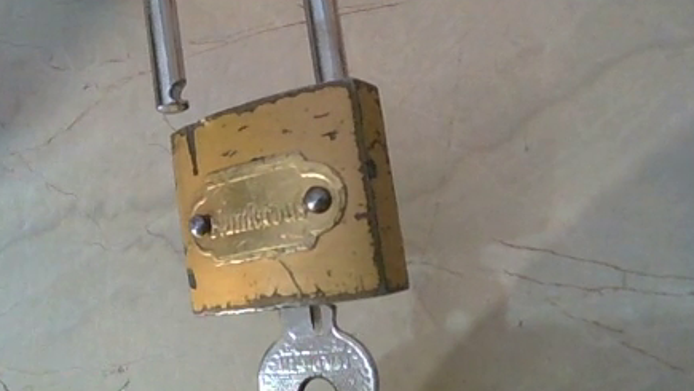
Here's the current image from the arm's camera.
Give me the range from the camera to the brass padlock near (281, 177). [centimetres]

approximately 7.6 cm

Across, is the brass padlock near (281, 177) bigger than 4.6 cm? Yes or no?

no

